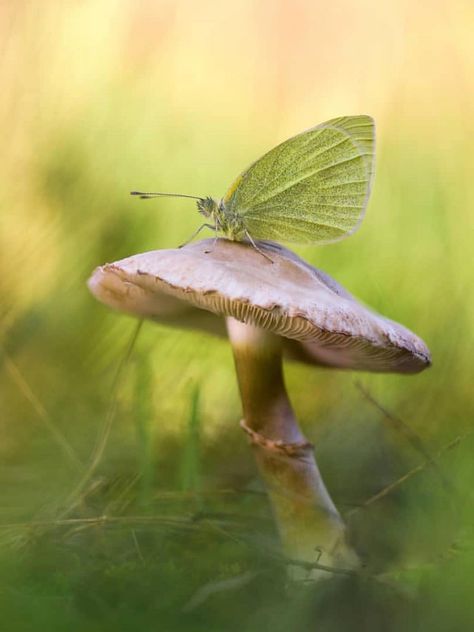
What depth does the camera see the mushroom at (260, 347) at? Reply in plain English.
The depth is 169 millimeters.
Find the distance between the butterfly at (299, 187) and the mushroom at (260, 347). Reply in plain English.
approx 27 millimeters
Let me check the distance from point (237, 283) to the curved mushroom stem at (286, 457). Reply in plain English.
Roughly 37 millimeters in a straight line.
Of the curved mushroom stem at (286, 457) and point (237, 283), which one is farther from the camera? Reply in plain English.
The curved mushroom stem at (286, 457), I'd say.
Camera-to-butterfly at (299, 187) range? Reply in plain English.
Around 164 millimeters.
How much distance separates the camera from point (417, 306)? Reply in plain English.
Estimated at 216 millimeters.
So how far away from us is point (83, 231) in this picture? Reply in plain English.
205 millimeters or so.
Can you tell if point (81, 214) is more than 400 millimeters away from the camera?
no
